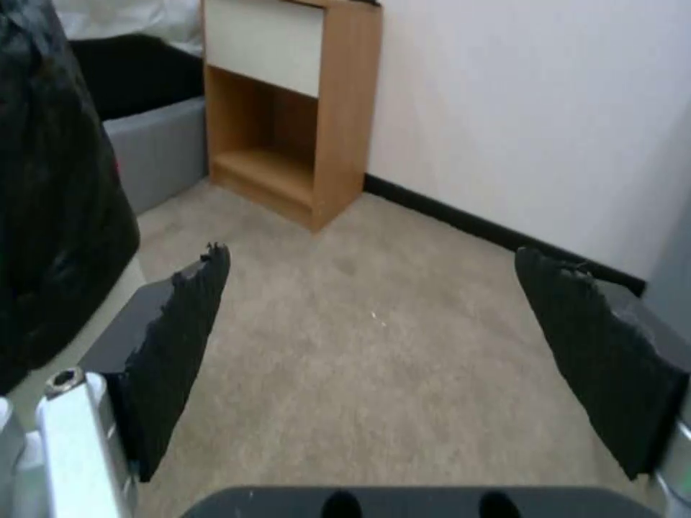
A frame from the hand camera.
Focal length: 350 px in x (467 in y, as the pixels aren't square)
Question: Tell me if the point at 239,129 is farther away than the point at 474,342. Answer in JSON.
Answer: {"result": true}

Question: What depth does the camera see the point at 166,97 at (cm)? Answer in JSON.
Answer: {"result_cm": 95.7}

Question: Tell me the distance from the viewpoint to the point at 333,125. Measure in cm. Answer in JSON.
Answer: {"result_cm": 93.0}

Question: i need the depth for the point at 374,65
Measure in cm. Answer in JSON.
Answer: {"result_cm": 105.3}

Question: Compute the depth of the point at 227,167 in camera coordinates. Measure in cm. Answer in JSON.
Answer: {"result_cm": 106.2}

